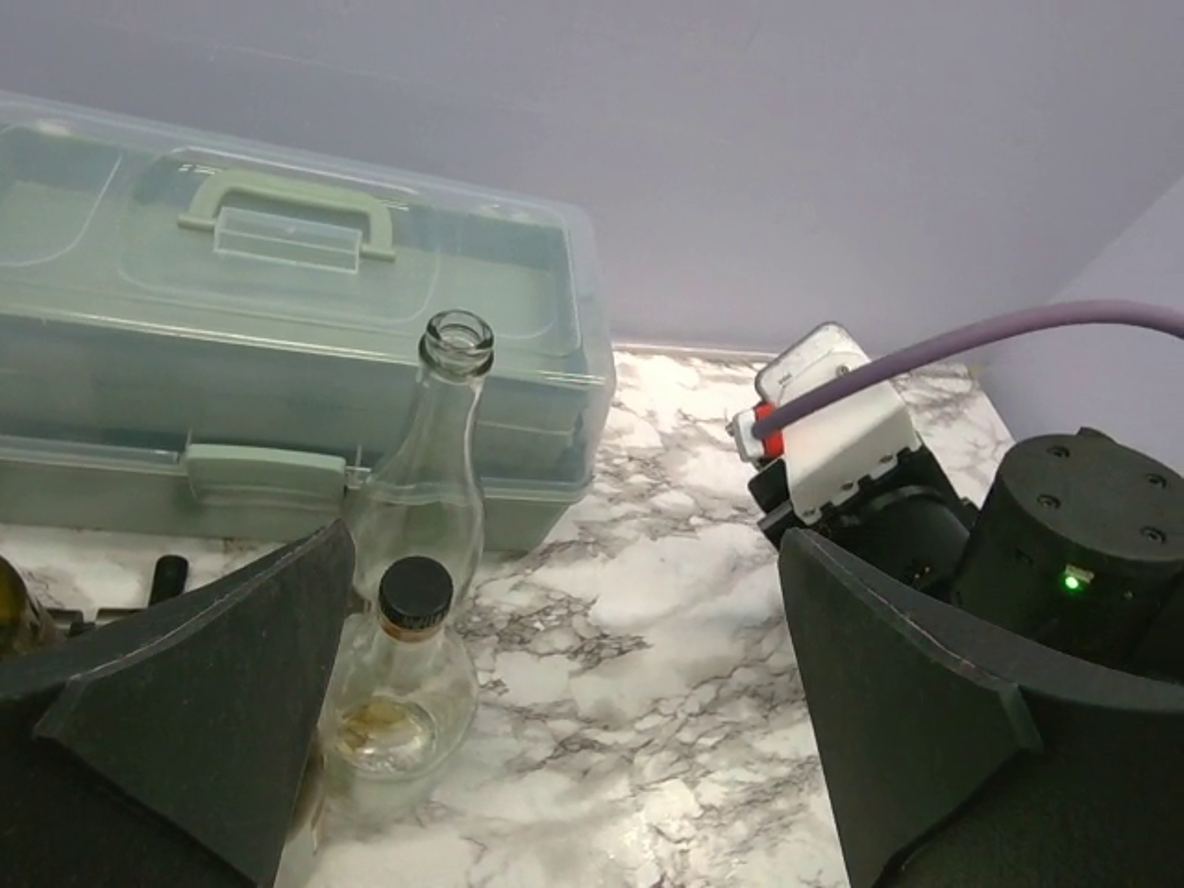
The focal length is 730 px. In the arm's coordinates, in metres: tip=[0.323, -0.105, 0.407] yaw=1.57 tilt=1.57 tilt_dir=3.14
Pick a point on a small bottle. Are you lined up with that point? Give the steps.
Small bottle: at (400, 702)
Spot straight below the gripper: (397, 881)
Error right in the image ~ -0.021 m
Error up in the image ~ 0.047 m
Image right, in the arm's axes = (cos(yaw), sin(yaw)) = (cos(1.57), sin(1.57)) = (0.001, 1.000)
Image up, in the arm's axes = (-sin(yaw), cos(yaw)) = (-1.000, 0.001)
Move = error right * image right + error up * image up = -0.021 * (0.001, 1.000) + 0.047 * (-1.000, 0.001) = (-0.047, -0.021) m
Target = tip + move = (0.323, -0.105) + (-0.047, -0.021) = (0.276, -0.126) m
Distance to move = sqrt((-0.047)**2 + (-0.021)**2) = 0.051 m
Lined up (within 0.02 m)? 0.051 >= 0.02, so no
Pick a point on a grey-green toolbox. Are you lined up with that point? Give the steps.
Grey-green toolbox: at (219, 300)
Spot straight below the gripper: (397, 881)
Error right in the image ~ -0.155 m
Error up in the image ~ 0.237 m
Image right, in the arm's axes = (cos(yaw), sin(yaw)) = (cos(1.57), sin(1.57)) = (0.001, 1.000)
Image up, in the arm's axes = (-sin(yaw), cos(yaw)) = (-1.000, 0.001)
Move = error right * image right + error up * image up = -0.155 * (0.001, 1.000) + 0.237 * (-1.000, 0.001) = (-0.237, -0.155) m
Target = tip + move = (0.323, -0.105) + (-0.237, -0.155) = (0.086, -0.260) m
Distance to move = sqrt((-0.237)**2 + (-0.155)**2) = 0.283 m
Lined up (within 0.02 m)? 0.283 >= 0.02, so no
